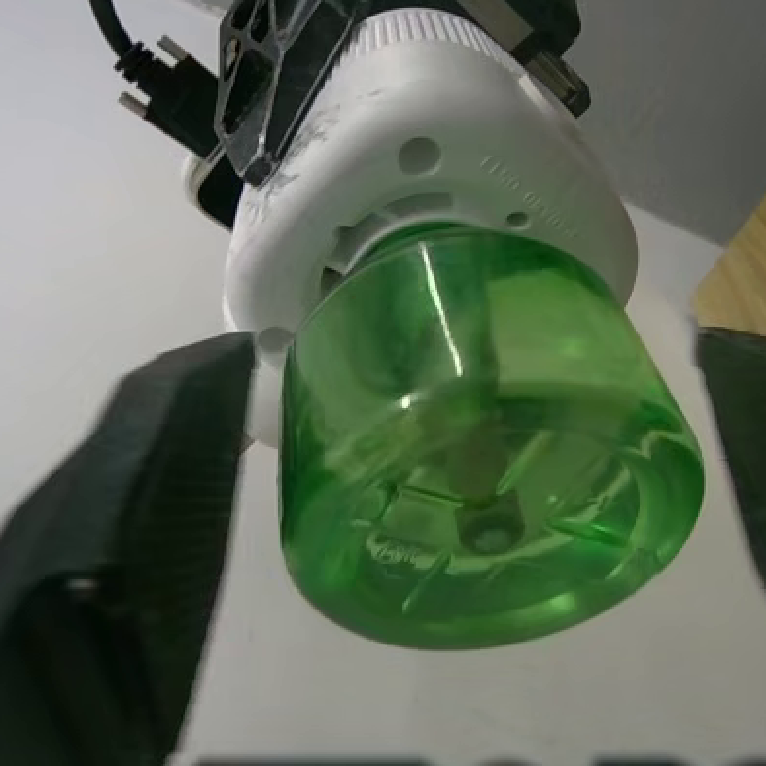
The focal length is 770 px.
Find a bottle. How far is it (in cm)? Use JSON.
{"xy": [477, 473], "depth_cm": 8.3}
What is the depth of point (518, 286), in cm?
9.1
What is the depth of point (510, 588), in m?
0.096
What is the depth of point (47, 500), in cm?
6.6
